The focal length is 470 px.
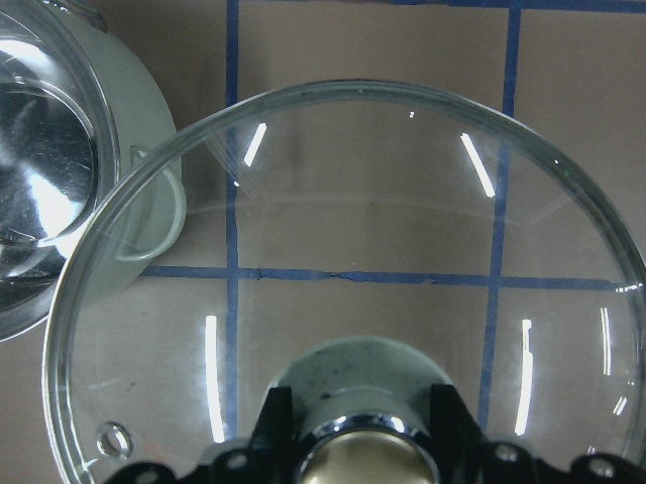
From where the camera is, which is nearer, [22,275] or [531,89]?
[22,275]

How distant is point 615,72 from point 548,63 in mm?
58

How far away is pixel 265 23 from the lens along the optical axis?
39.5 centimetres

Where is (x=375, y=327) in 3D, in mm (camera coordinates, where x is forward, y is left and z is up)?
(432, -47, -78)

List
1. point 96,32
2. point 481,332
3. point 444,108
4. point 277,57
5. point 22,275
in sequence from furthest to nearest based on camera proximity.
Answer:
point 481,332, point 277,57, point 22,275, point 96,32, point 444,108

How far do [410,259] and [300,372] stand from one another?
284mm

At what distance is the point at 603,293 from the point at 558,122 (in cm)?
15.9

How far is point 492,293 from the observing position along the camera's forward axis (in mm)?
427

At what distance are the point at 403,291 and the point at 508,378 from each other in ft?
0.426

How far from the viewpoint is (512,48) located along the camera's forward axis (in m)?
0.397

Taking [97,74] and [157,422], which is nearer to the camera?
[97,74]

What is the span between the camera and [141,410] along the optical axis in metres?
0.443

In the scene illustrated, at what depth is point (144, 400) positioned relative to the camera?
17.42 inches

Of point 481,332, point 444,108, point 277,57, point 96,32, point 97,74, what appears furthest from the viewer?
point 481,332

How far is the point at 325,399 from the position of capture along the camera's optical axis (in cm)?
14.5

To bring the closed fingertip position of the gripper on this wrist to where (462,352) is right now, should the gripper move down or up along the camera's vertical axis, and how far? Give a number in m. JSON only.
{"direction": "down", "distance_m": 0.045}

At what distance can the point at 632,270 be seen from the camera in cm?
19.1

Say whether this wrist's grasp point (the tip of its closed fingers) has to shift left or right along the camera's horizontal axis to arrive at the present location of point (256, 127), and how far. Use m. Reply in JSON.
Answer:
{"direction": "left", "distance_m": 0.040}

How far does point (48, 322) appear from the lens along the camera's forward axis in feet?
0.618

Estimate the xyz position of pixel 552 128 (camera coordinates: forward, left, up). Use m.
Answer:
(0.407, -0.197, 0.099)

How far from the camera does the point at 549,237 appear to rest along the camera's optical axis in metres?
0.419

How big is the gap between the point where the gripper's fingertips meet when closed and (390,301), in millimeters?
273

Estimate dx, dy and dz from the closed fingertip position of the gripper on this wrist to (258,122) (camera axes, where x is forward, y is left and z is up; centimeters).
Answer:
(2.7, 3.8, 10.5)

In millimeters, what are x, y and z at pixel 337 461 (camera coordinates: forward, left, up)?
(126, -3, -59)

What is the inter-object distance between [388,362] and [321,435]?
0.117 ft

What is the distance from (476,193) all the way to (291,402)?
30.9 centimetres

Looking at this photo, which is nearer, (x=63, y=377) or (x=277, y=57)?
(x=63, y=377)
